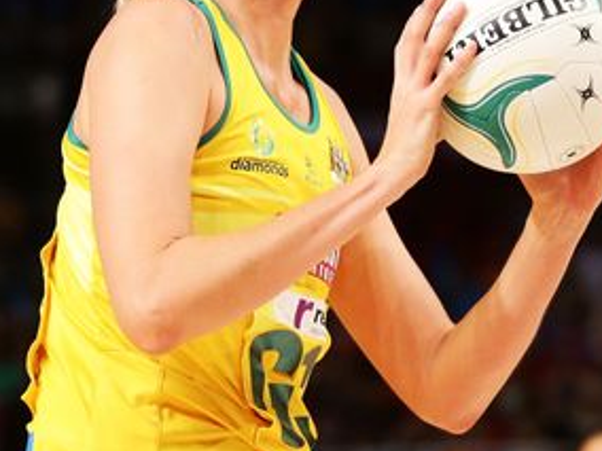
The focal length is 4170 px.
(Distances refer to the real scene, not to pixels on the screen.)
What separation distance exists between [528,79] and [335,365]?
79.1ft

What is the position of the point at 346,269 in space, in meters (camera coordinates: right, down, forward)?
(0.07, 0.07, 6.62)

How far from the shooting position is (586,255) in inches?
1306

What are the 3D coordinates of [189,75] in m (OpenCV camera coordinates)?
(-0.15, -0.20, 5.49)

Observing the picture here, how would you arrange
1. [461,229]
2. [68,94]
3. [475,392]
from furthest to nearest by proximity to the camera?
[461,229], [68,94], [475,392]

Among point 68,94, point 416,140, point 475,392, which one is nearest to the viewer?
point 416,140

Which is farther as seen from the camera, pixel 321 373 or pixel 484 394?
pixel 321 373

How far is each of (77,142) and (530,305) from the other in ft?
2.94

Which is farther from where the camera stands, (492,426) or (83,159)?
(492,426)

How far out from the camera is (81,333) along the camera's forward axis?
572 cm

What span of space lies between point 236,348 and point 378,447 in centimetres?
2159

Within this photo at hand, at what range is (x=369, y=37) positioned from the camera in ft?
114

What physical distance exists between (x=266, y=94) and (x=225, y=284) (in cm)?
71

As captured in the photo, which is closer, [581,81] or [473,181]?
[581,81]

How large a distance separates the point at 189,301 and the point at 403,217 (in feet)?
100

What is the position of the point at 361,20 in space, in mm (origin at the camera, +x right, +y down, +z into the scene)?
(516, -1758, 35634)

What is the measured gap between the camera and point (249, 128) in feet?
18.7

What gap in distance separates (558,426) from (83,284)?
21344mm

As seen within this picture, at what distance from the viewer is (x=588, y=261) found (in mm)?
32934

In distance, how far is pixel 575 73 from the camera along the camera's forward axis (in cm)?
609

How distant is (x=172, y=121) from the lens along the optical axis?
538cm

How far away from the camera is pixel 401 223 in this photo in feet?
117

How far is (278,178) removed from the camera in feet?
18.9
